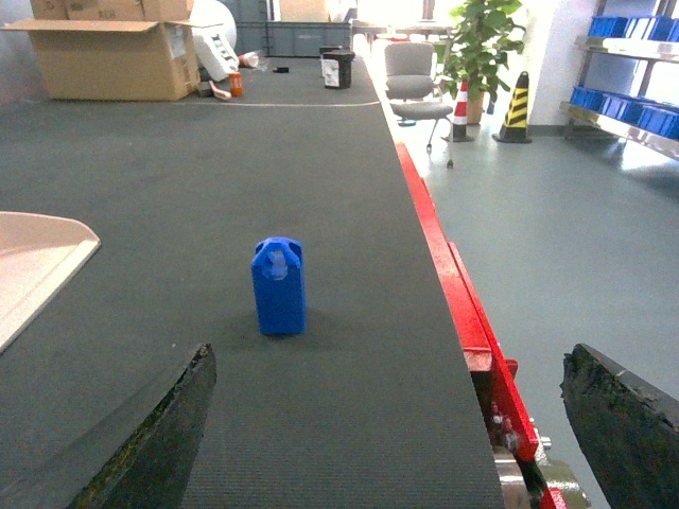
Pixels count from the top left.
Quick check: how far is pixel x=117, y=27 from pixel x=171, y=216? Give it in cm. 100.9 cm
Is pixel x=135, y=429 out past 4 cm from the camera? Yep
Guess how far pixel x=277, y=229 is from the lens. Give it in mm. 633 mm
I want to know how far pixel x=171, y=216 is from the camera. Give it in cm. 67.1 cm
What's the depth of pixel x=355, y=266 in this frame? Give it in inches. 21.3 in
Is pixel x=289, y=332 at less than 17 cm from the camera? Nope
